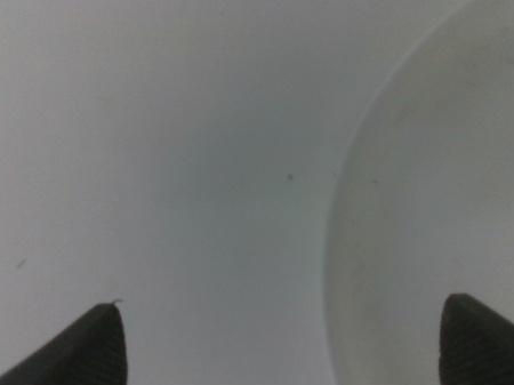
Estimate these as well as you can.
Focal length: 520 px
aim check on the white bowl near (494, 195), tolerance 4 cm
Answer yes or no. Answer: no
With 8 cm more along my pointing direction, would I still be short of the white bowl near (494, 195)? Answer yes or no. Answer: no
